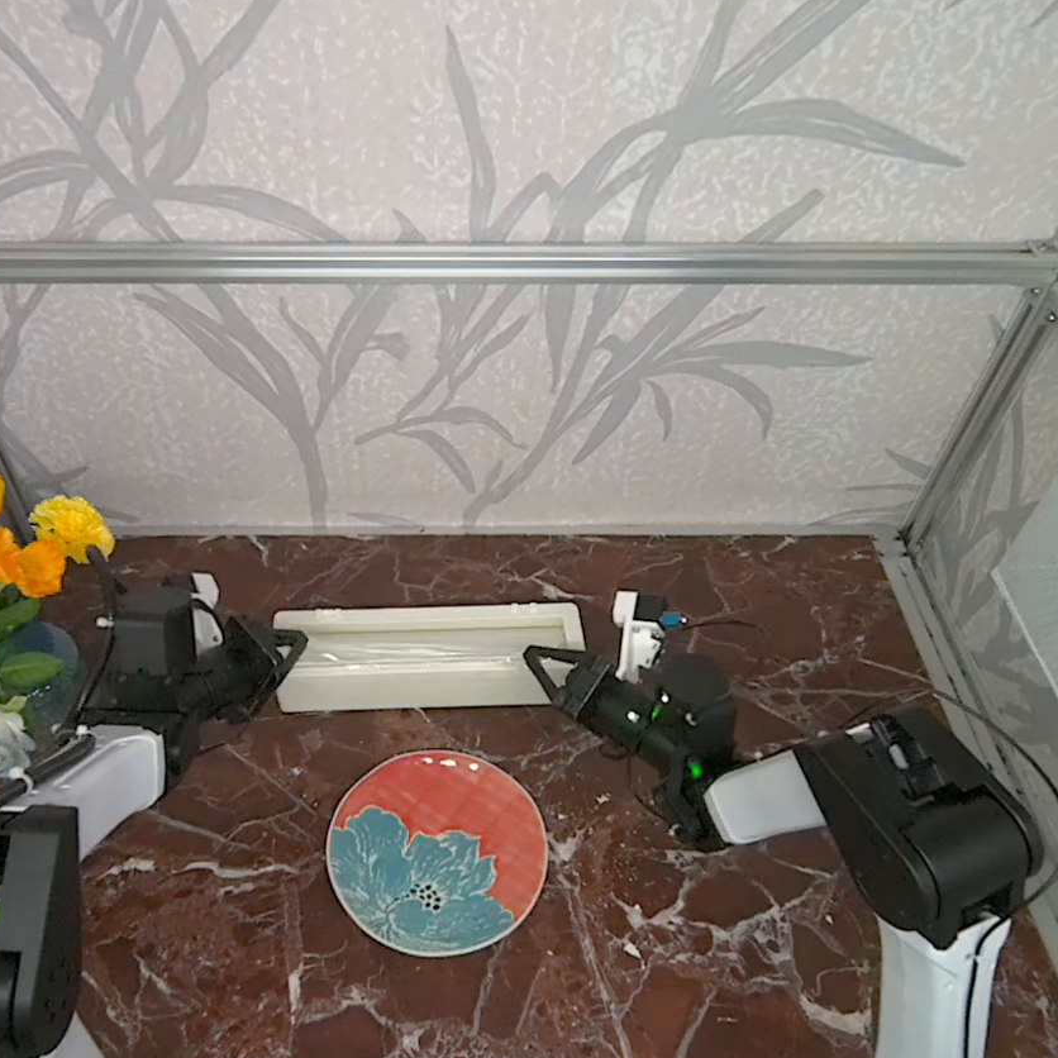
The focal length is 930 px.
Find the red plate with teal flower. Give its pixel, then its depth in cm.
(433, 854), 93.4 cm
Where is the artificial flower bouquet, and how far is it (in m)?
(4, 571), 0.738 m
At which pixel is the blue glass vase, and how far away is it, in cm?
(41, 637), 93.2 cm
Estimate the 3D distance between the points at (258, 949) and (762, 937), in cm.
48.2
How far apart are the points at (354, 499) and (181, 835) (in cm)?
49.4
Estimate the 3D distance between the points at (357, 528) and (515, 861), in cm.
52.7
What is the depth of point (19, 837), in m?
0.488
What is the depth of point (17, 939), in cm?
47.3
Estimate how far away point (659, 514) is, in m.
1.262
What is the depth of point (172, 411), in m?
1.121
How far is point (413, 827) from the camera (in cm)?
95.3
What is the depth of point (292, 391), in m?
1.109
